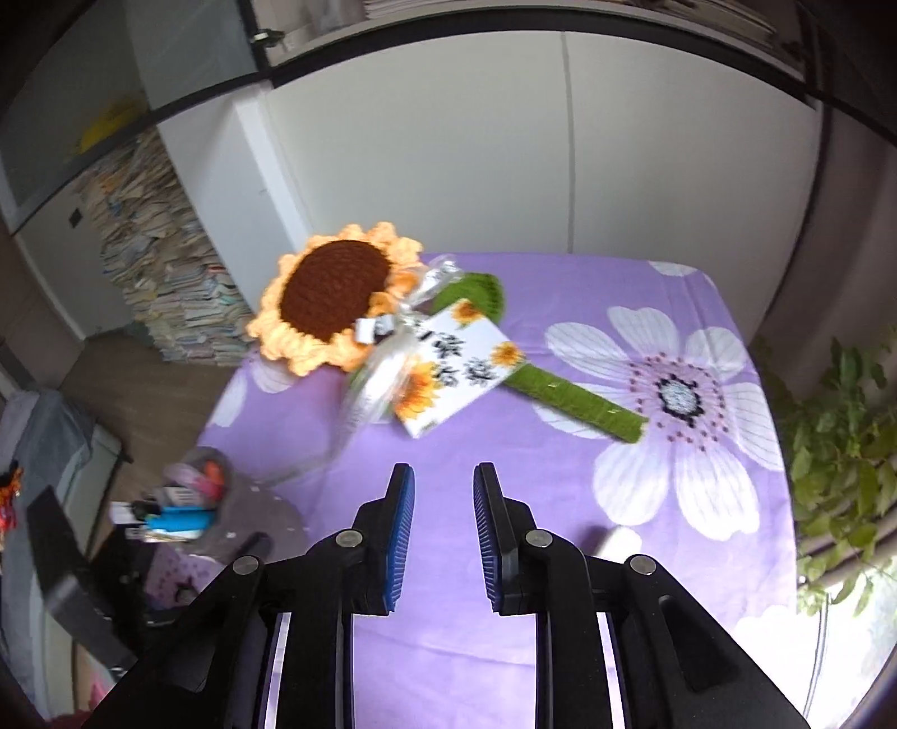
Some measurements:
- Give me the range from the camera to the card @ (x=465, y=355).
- Around 28.5 centimetres
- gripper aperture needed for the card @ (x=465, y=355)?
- Around 9.4 centimetres
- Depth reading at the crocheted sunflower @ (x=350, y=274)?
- Around 32.1 centimetres
